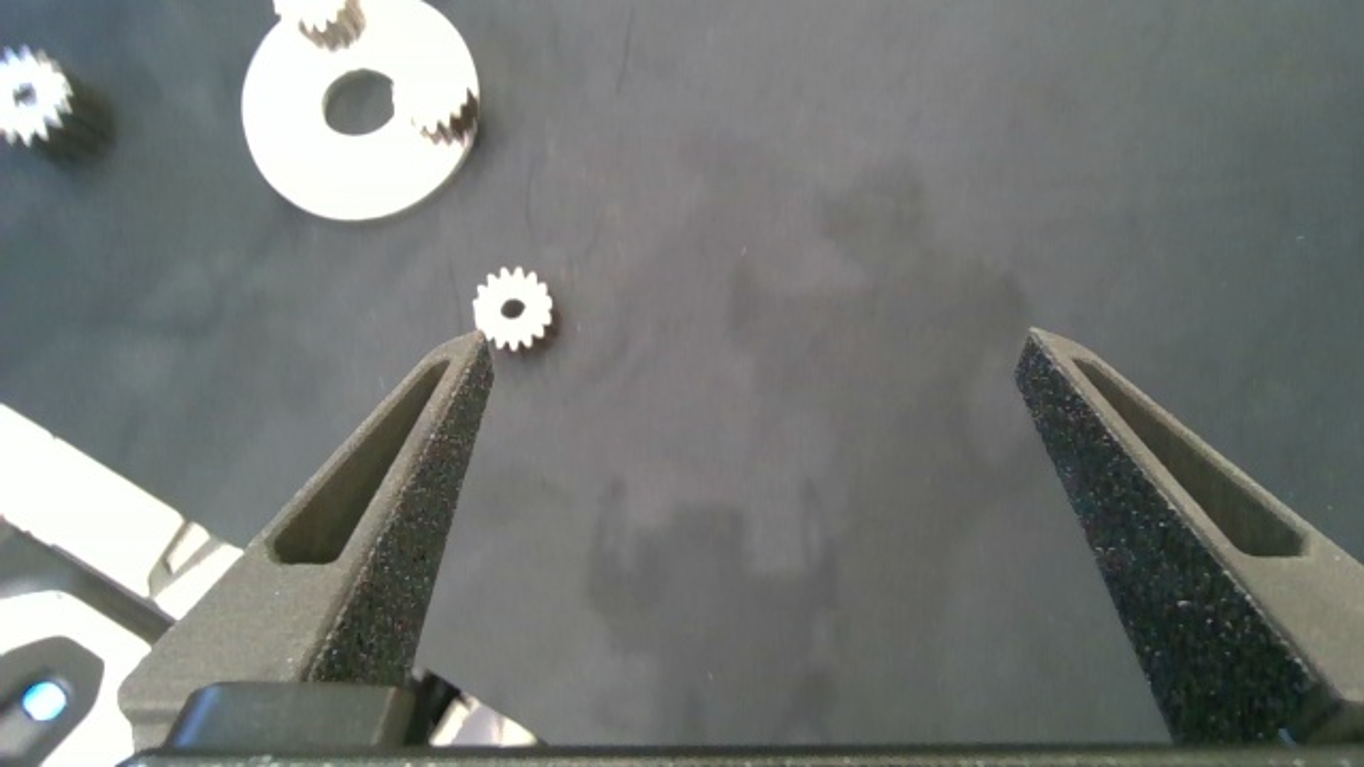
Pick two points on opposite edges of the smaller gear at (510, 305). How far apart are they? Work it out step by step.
Actual span ≈ 4.4 cm
Endpoints: (486, 281), (542, 337)
Span in pixels = √((542 − 486)² + (337 − 281)²) = 79 px
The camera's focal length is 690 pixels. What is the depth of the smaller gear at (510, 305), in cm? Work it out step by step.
Distance = focal length × actual span ÷ span in pixels = 690 × 4.4 ÷ 79 = 38.4 cm
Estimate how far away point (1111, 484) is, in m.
0.10
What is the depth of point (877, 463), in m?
0.38
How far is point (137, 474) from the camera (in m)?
0.39
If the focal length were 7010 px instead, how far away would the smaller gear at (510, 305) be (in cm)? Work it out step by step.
Distance = focal length × actual span ÷ span in pixels = 7010 × 4.4 ÷ 79 = 390.4 cm
